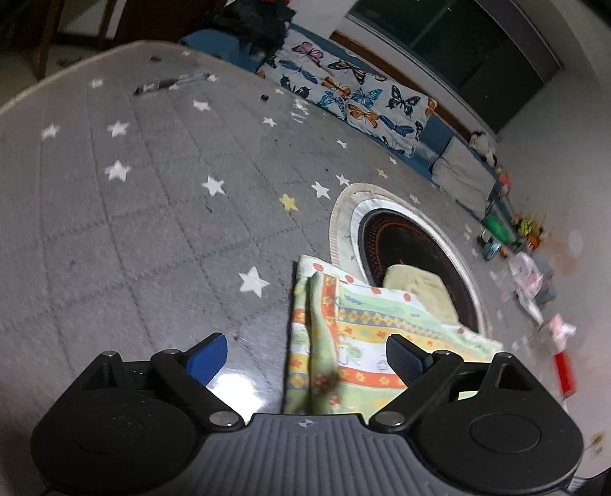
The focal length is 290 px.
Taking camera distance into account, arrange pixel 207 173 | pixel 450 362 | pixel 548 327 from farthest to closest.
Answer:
pixel 548 327
pixel 207 173
pixel 450 362

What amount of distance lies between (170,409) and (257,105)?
1.394 ft

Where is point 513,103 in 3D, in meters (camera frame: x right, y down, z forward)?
(2.199, -1.768, 2.048)

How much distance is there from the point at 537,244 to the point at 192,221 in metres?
2.395

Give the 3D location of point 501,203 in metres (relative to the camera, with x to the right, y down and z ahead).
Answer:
(1.660, -0.562, 1.975)

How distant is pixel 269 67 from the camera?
4.342ft

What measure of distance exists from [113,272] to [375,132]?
5.924 ft

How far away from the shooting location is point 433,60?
1950mm

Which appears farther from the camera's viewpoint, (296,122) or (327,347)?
(296,122)

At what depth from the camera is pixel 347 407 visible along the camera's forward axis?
0.166 m

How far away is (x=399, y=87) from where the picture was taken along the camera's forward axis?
1521 millimetres

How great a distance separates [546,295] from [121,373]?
218.7cm

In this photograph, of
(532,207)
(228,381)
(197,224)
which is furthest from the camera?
(532,207)

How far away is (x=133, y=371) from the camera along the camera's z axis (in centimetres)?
8.0

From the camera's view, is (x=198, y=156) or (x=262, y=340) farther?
(x=198, y=156)

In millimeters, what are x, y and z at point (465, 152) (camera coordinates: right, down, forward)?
(1210, -890, 1800)

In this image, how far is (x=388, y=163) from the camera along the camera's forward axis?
50.5cm

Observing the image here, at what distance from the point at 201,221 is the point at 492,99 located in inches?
127.86

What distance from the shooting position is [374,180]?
0.420m

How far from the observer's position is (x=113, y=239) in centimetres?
16.0

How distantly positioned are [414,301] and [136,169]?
278 mm

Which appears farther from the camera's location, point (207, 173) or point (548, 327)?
point (548, 327)

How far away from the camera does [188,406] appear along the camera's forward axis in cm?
6.3
